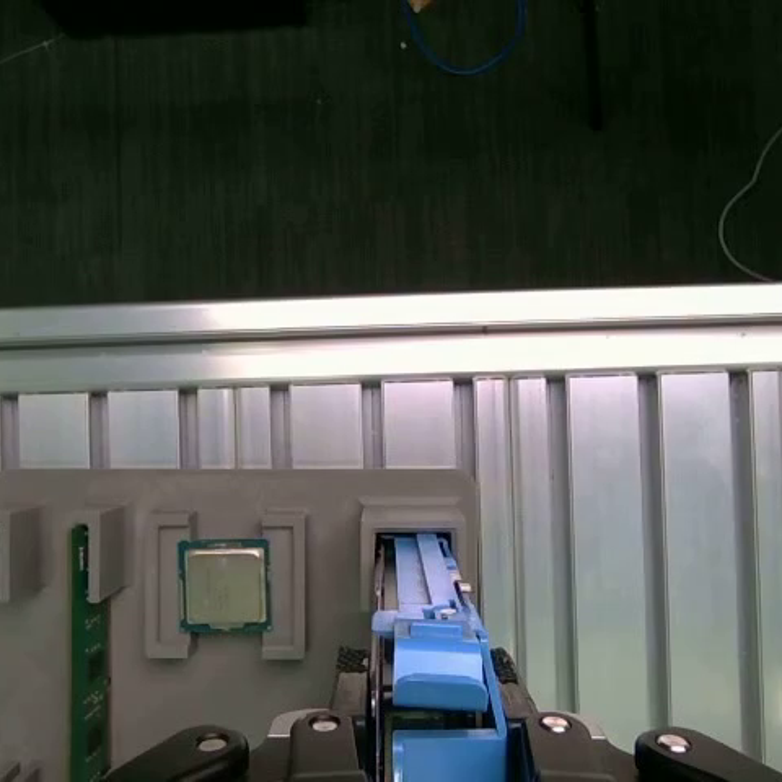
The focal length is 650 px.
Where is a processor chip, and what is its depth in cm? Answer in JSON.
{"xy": [224, 574], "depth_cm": 25.7}
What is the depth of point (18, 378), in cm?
27.9
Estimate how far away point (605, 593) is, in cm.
27.6
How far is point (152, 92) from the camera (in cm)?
110.2
